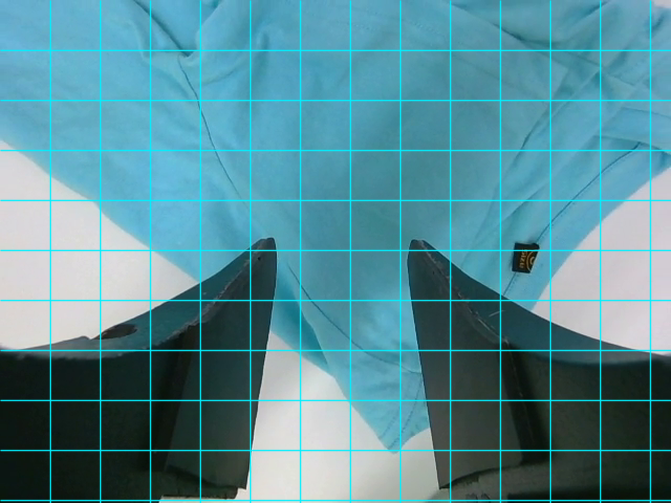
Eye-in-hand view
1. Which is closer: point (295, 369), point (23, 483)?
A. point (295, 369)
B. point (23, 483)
B
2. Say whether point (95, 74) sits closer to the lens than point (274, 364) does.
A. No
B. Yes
B
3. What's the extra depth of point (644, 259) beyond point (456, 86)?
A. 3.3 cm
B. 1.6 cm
A
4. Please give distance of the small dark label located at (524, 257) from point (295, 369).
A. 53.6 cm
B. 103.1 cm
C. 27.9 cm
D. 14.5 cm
D
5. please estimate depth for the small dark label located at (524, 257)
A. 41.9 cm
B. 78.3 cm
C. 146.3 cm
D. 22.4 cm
D
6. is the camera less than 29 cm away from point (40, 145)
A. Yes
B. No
A
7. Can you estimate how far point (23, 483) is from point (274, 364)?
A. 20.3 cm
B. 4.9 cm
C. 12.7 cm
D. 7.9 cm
A
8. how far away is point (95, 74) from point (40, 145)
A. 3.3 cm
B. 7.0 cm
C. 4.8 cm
C
